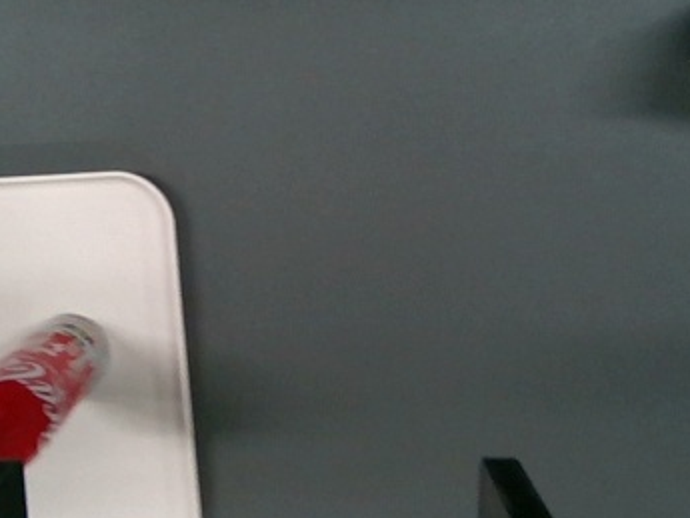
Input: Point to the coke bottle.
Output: <3, 417>
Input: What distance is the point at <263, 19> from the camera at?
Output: The camera is separated from the point at <263, 19> by 446 mm.
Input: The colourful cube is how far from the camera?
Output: I can't tell, because I don't see any colourful cube.
